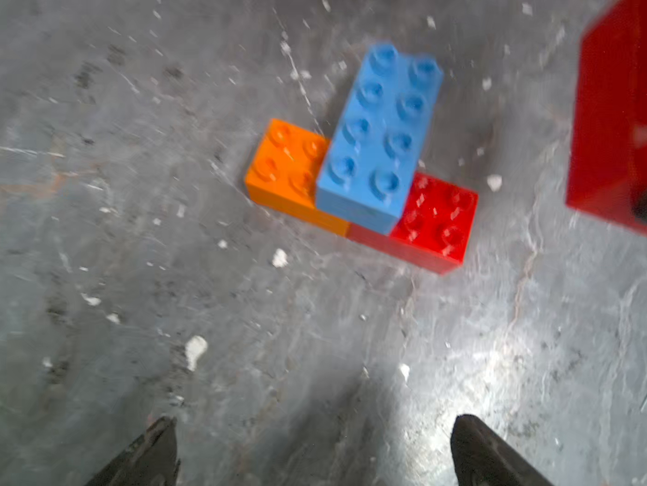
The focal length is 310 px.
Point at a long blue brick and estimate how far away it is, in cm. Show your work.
Position in the image: (364, 179)
Endpoints: (351, 222), (404, 54)
Apparent size = sqrt((404 - 351)**2 + (222 - 54)**2) = 176 px
True size ~ 6.7 cm
Depth = focal length * true size / apparent size = 310 * 6.7 / 176 = 11.8 cm
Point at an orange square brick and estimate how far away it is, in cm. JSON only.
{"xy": [281, 176], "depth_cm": 13.3}
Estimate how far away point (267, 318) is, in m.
0.14
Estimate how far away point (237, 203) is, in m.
0.15
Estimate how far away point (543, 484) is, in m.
0.06
